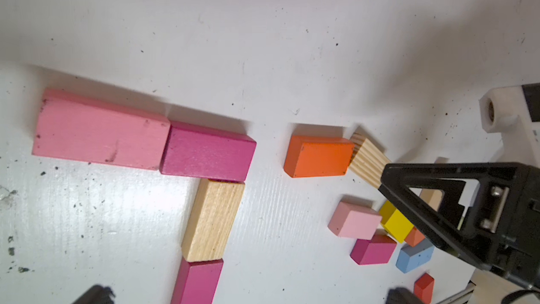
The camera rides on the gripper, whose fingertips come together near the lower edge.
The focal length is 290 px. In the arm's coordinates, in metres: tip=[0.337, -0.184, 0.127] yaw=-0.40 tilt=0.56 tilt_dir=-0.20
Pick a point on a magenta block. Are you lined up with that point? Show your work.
Magenta block: pixel (205, 152)
Where the gripper would land: (167, 176)
Gap right in the image ≈ 0.025 m
Gap up in the image ≈ 0.010 m
Image right, in the arm's axes = (cos(yaw), sin(yaw)) = (cos(-0.40), sin(-0.40)) = (0.921, -0.389)
Image up, in the arm's axes = (-sin(yaw), cos(yaw)) = (0.389, 0.921)
Move = gap right × image right + gap up × image up = 0.025 × (0.921, -0.389) + 0.010 × (0.389, 0.921) = (0.027, -0.001) m
Goal = tip + move = (0.337, -0.184) + (0.027, -0.001) = (0.364, -0.185) m
Length of the move = √(0.027² + (-0.001)²) = 0.027 m
Lined up (within 0.02 m)? 0.027 ≥ 0.02, so no
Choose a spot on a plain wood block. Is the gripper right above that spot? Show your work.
Plain wood block: pixel (219, 195)
Where the gripper would land: (167, 176)
Gap right in the image ≈ 0.034 m
Gap up in the image ≈ -0.024 m
Image right, in the arm's axes = (cos(yaw), sin(yaw)) = (cos(-0.40), sin(-0.40)) = (0.921, -0.389)
Image up, in the arm's axes = (-sin(yaw), cos(yaw)) = (0.389, 0.921)
Move = gap right × image right + gap up × image up = 0.034 × (0.921, -0.389) + (-0.024) × (0.389, 0.921) = (0.022, -0.035) m
Goal = tip + move = (0.337, -0.184) + (0.022, -0.035) = (0.359, -0.219) m
Length of the move = √(0.022² + (-0.035)²) = 0.041 m
Lined up (within 0.02 m)? 0.041 ≥ 0.02, so no
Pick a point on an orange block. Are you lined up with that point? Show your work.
Orange block: pixel (316, 156)
Where the gripper would land: (167, 176)
Gap right in the image ≈ 0.117 m
Gap up in the image ≈ -0.013 m (as if seen from straight overhead; perspective puts the point's pixel above the landing spot)
Image right, in the arm's axes = (cos(yaw), sin(yaw)) = (cos(-0.40), sin(-0.40)) = (0.921, -0.389)
Image up, in the arm's axes = (-sin(yaw), cos(yaw)) = (0.389, 0.921)
Move = gap right × image right + gap up × image up = 0.117 × (0.921, -0.389) + (-0.013) × (0.389, 0.921) = (0.103, -0.057) m
Goal = tip + move = (0.337, -0.184) + (0.103, -0.057) = (0.440, -0.241) m
Length of the move = √(0.103² + (-0.057)²) = 0.118 m
Lined up (within 0.02 m)? 0.118 ≥ 0.02, so no
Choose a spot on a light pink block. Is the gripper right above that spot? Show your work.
Light pink block: pixel (353, 222)
Where the gripper would land: (167, 176)
Gap right in the image ≈ 0.176 m
Gap up in the image ≈ -0.096 m
Image right, in the arm's axes = (cos(yaw), sin(yaw)) = (cos(-0.40), sin(-0.40)) = (0.921, -0.389)
Image up, in the arm's axes = (-sin(yaw), cos(yaw)) = (0.389, 0.921)
Move = gap right × image right + gap up × image up = 0.176 × (0.921, -0.389) + (-0.096) × (0.389, 0.921) = (0.125, -0.157) m
Goal = tip + move = (0.337, -0.184) + (0.125, -0.157) = (0.462, -0.341) m
Length of the move = √(0.125² + (-0.157)²) = 0.201 m
Lined up (within 0.02 m)? 0.201 ≥ 0.02, so no
